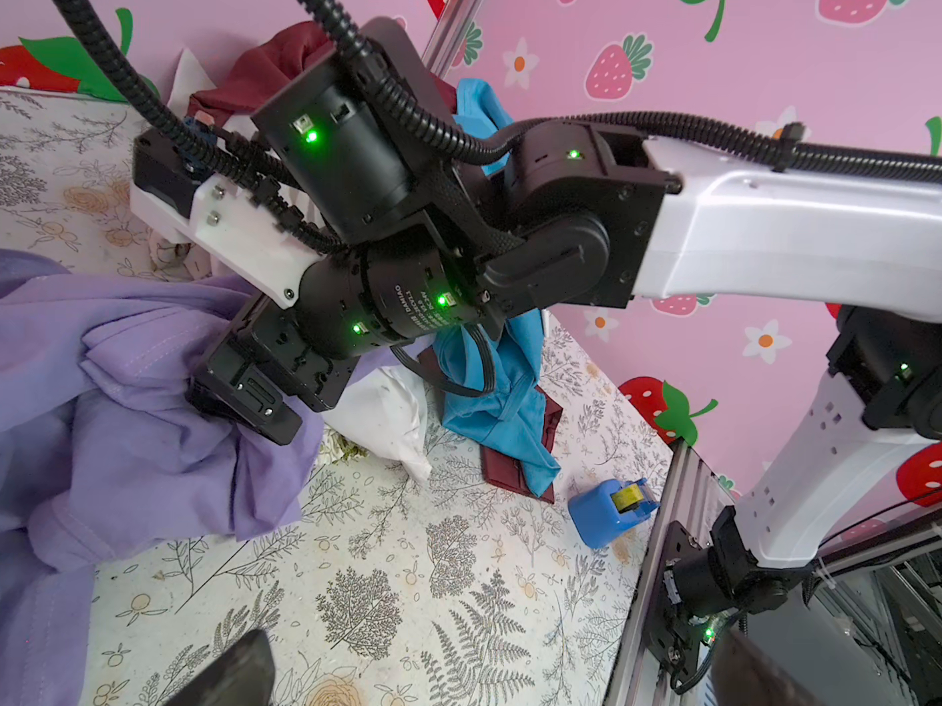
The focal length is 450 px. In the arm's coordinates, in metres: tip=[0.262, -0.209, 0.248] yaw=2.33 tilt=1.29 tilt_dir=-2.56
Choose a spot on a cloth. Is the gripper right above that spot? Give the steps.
Cloth: pixel (48, 392)
Where the gripper would land: below the image
Error right in the image ≈ -0.141 m
Error up in the image ≈ 0.104 m
Image right, in the arm's axes = (cos(yaw), sin(yaw)) = (cos(2.33), sin(2.33)) = (-0.688, 0.725)
Image up, in the arm's axes = (-sin(yaw), cos(yaw)) = (-0.725, -0.688)
Move = error right · image right + error up · image up = -0.141 · (-0.688, 0.725) + 0.104 · (-0.725, -0.688) = (0.022, -0.174) m
New position = tip + move = (0.262, -0.209) + (0.022, -0.174) = (0.284, -0.383) m
Length of the move = √(0.022² + (-0.174)²) = 0.175 m
Lined up (within 0.02 m)? 0.175 ≥ 0.02, so no
